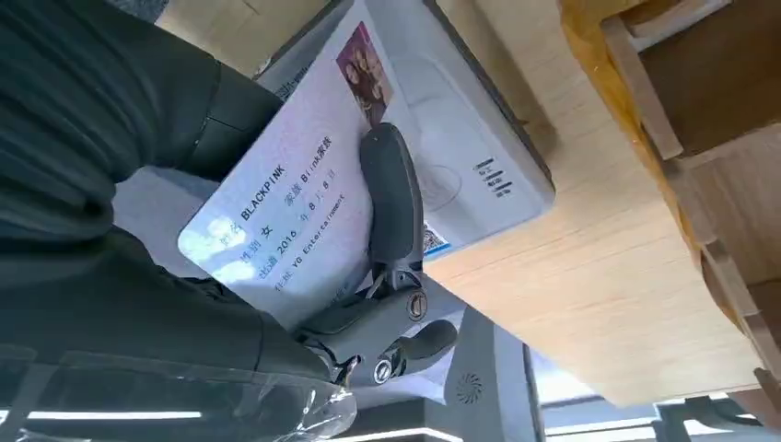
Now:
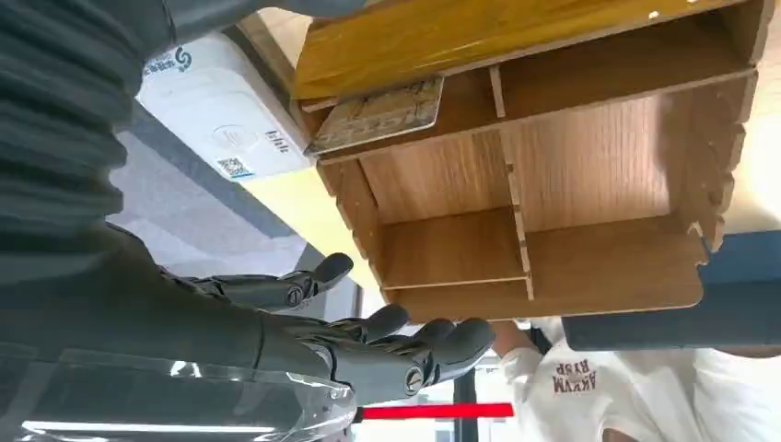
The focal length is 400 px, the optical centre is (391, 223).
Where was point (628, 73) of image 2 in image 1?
out of view
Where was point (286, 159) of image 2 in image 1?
[511, 207]
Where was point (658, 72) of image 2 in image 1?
out of view
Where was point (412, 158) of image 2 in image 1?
out of view
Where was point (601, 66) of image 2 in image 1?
out of view
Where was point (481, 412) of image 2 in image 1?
out of view
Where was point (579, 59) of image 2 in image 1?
out of view
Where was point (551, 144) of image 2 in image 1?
out of view
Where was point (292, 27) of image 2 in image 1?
out of view
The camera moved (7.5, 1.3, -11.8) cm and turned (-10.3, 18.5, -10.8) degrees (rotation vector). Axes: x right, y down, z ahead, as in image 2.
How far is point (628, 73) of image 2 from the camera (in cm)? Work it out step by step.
Same point in image 1: out of view, so can't triangulate
Depth ≈ 17.2 cm
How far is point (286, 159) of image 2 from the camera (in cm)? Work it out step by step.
Same point in image 1: (511, 207)
Lens distortion: small
Without the rotation = (511, 207) rotated by (10.3, -18.5, 10.8) degrees = (387, 146)
Parallax in x = 387 − 286 = 101 px
Pixels from centre = 387 − 391 = -4 px
Depth = (focal length × move right − pixels from centre × move ahead) ÷ parallax = (400 × 7.5 − (-4) × (-11.8)) ÷ 101 = (3000 − 47.2) ÷ 101 = 2952.8 ÷ 101 = 29.2 cm
